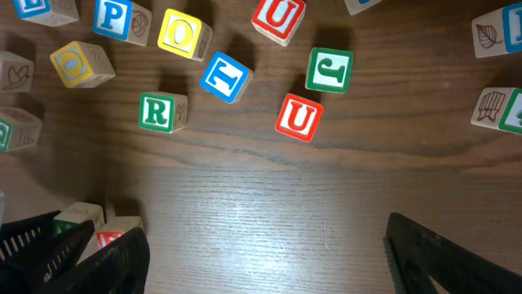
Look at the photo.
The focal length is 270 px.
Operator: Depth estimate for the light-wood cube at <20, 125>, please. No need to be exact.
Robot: 10 in
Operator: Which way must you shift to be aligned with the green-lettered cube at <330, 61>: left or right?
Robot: right
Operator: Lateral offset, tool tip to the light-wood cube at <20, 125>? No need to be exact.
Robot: left 9 in
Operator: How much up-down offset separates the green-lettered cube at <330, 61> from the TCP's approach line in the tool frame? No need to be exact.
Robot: up 2 in
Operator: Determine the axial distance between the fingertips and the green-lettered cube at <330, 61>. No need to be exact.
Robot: 5 in
